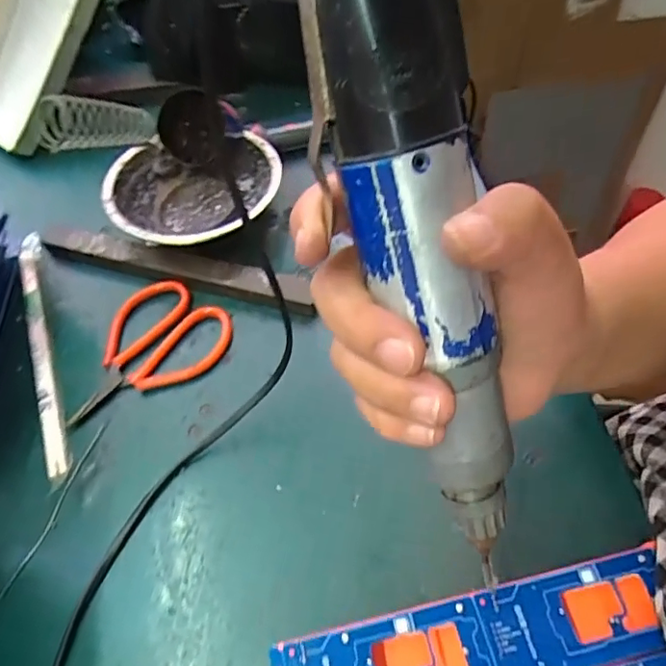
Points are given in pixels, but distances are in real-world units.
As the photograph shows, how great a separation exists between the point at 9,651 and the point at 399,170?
0.984ft

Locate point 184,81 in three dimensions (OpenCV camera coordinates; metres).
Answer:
(-0.134, -0.227, 0.491)

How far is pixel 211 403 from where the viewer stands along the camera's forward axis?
0.340 m

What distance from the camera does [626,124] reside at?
82.8cm

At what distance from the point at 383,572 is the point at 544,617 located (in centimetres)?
7.8

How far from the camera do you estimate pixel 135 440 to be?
32.9 cm

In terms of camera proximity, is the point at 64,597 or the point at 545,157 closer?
the point at 64,597

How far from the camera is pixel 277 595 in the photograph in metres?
0.278

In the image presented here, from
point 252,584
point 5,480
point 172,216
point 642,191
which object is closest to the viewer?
point 252,584

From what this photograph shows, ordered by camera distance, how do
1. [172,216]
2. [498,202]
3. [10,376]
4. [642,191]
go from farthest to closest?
[642,191]
[172,216]
[10,376]
[498,202]

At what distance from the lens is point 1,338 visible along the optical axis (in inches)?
14.71

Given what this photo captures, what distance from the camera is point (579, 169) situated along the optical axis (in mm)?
906

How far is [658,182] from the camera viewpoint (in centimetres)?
89.8

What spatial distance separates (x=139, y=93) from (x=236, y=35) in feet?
0.358

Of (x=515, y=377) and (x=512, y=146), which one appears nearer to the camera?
(x=515, y=377)

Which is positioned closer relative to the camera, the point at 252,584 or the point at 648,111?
the point at 252,584

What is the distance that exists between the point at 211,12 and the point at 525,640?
491mm

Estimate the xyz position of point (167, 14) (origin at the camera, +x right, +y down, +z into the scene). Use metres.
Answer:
(-0.134, -0.257, 0.441)

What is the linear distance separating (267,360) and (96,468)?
0.388ft

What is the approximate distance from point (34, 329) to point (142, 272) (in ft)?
0.267

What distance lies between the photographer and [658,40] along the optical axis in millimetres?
689

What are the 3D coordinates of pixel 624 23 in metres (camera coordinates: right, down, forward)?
(0.349, -0.371, 0.653)

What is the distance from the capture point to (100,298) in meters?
0.400
